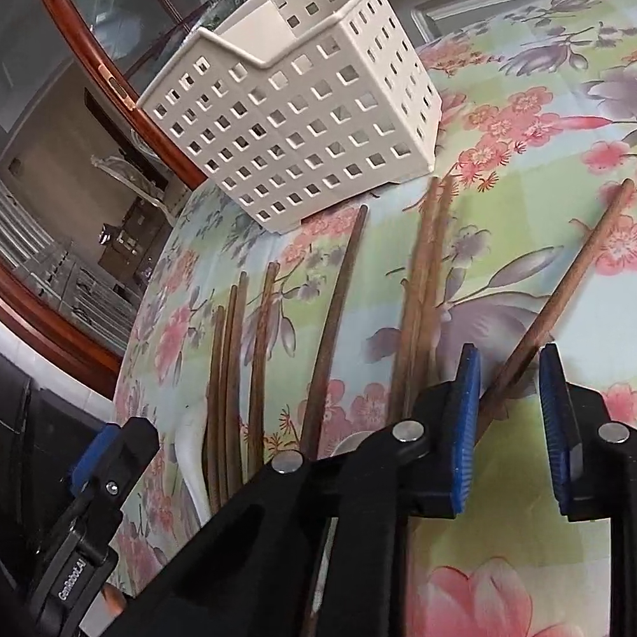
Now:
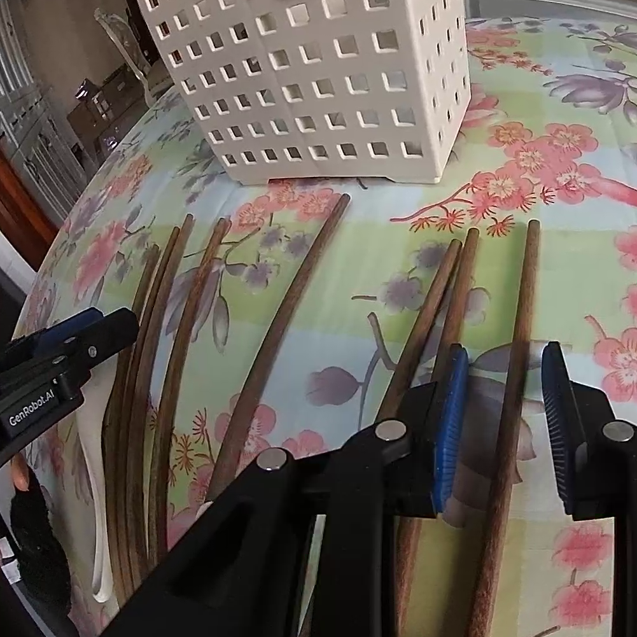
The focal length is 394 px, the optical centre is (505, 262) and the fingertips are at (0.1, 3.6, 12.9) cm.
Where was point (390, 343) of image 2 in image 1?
[422, 294]
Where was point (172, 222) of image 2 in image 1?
[229, 284]
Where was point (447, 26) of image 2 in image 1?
[394, 49]
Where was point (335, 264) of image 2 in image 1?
[367, 258]
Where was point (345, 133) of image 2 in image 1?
[346, 157]
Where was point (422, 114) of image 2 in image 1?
[397, 119]
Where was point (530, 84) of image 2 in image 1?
[488, 73]
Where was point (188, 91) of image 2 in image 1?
[213, 172]
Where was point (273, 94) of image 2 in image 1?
[281, 147]
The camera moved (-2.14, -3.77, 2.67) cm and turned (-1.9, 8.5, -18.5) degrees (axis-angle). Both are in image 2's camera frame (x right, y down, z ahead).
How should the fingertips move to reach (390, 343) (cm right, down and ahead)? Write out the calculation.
In image 1: (422, 294)
Lens distortion: small
Corrected for the turn = (422, 294) rotated by (1.9, -8.5, 18.5) degrees = (356, 243)
Disparity in y = 243 - 343 = -100 px
Pixels from centre = 243 - 262 = -19 px
Depth = (focal length * move down - pixels from centre * move ahead) / disparity = (394 * (-3.77) - (-19) * 2.67) / (-100) = (-1485.38 - (-50.73)) / (-100) = -1434.65 / (-100) = 14.3 cm
Right of the camera ≈ -4.4 cm
Down from the camera ≈ 3.1 cm
From the fingertips = (right, down, depth) - fingertips = (-4.4, 3.1, 14.3) - (0.1, 3.6, 12.9) = (-4.5, -0.5, 1.4) cm
Between the fingers? no
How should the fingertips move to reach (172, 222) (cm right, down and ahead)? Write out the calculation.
In image 1: (229, 284)
Lens distortion: too large to triangulate
Estimated depth ≈ 19.0 cm
Right of the camera ≈ -22.2 cm
Down from the camera ≈ -2.6 cm
From the fingertips = (right, down, depth) - fingertips = (-22.2, -2.6, 19.0) - (0.1, 3.6, 12.9) = (-22.3, -6.2, 6.1) cm
Between the fingers? no
